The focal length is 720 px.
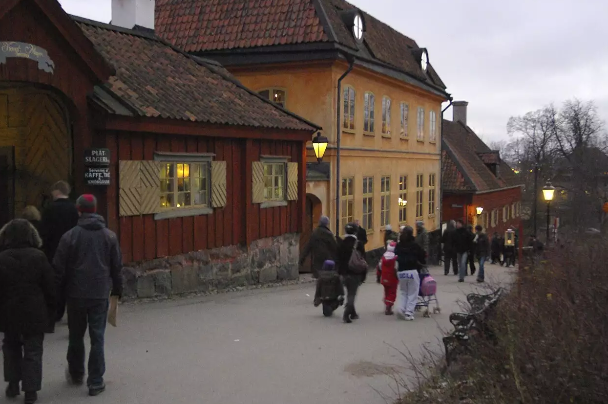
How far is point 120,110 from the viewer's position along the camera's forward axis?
452 inches

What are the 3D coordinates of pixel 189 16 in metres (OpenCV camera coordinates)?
(-3.96, -6.39, 24.89)

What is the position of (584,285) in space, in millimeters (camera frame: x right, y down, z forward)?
(3166, 944, 8100)

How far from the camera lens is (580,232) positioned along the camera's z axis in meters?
17.3

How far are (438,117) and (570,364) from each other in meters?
31.5

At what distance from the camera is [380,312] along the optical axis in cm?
1250

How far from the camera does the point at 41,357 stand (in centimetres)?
622

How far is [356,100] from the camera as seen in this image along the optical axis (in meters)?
24.7

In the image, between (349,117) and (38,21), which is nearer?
(38,21)

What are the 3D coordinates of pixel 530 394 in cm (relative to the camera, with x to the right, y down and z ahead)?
(166, 141, 527)

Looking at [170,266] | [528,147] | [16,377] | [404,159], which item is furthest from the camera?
[528,147]

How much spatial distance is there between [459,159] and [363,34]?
20199 millimetres

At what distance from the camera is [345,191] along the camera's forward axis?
958 inches

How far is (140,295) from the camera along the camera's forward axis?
12.4 meters

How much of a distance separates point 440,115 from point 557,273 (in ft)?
87.8

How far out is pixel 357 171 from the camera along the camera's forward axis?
2510 centimetres

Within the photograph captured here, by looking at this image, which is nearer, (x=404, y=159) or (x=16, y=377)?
(x=16, y=377)

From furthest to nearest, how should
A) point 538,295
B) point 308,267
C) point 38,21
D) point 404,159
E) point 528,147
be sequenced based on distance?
point 528,147, point 404,159, point 308,267, point 38,21, point 538,295

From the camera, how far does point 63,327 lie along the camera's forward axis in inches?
364

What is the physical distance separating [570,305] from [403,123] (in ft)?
78.5

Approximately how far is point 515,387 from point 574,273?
4801 millimetres

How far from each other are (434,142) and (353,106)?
1160 cm
